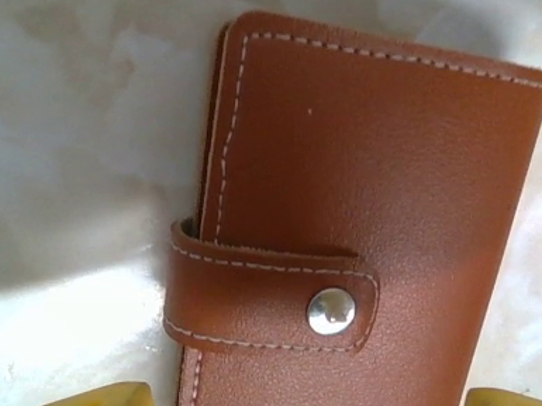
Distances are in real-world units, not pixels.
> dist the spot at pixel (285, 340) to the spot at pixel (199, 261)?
Around 0.9 inches.
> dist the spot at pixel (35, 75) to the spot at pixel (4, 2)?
Around 0.5 inches.
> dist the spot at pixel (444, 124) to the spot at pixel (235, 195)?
Around 1.6 inches.
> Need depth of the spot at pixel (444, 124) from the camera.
Around 3.9 inches.
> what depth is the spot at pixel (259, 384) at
Around 4.2 inches.
